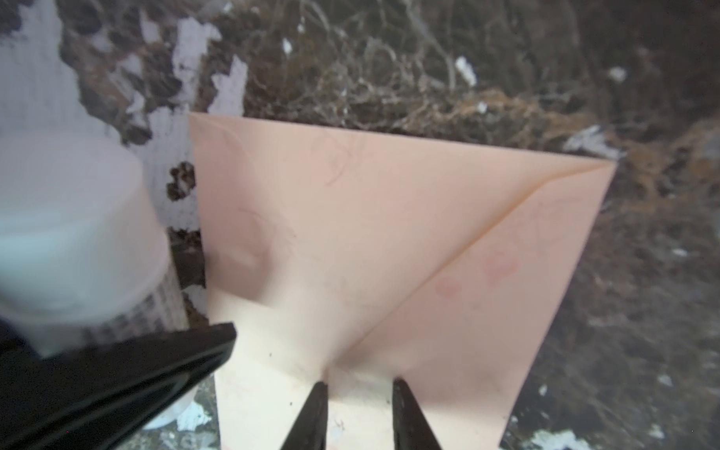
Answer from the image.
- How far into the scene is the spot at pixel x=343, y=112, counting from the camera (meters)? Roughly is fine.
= 0.07
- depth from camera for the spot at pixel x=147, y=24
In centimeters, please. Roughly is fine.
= 7
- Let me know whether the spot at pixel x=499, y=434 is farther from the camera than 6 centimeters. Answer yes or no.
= yes
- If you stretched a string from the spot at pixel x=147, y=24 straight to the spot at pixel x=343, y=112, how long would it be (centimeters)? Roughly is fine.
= 6
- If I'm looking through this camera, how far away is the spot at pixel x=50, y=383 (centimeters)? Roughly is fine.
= 4
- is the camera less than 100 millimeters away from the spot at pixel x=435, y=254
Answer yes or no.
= yes
